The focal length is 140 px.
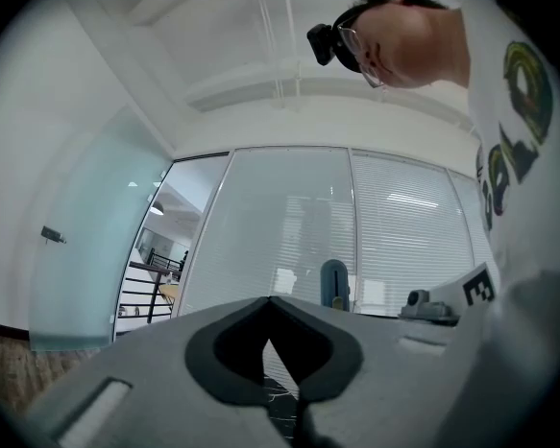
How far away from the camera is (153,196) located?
1335 mm

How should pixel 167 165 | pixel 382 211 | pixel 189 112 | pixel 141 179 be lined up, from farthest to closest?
pixel 189 112 > pixel 167 165 > pixel 141 179 > pixel 382 211

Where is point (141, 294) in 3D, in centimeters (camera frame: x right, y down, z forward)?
(-197.3, 102.5, 141.6)

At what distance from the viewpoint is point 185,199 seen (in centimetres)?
213.8

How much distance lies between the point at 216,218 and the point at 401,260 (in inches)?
51.97

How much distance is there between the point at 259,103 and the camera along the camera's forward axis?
1.731m

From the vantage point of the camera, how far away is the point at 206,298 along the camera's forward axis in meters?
0.811

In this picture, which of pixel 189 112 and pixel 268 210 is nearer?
pixel 268 210

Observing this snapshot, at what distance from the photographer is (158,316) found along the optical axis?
5.225 ft

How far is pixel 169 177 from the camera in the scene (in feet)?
5.591

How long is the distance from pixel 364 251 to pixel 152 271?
2573 mm

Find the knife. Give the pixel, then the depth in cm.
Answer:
[333,281], 13.9 cm

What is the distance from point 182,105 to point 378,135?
2.612 metres

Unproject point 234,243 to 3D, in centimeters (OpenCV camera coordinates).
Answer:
(-30.8, 13.1, 95.1)

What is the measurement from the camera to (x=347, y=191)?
100.1cm

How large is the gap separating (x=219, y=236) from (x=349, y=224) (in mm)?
896

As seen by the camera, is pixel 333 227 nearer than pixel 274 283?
No

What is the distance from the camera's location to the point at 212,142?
4.809ft
